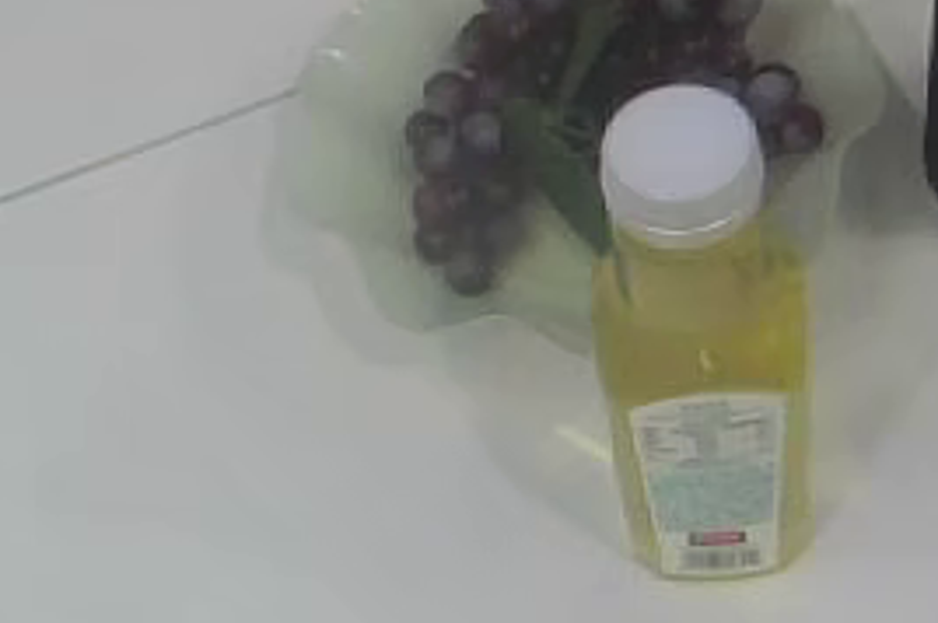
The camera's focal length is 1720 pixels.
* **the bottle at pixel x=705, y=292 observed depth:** 45.7 centimetres
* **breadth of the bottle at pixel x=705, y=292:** 5.7 centimetres
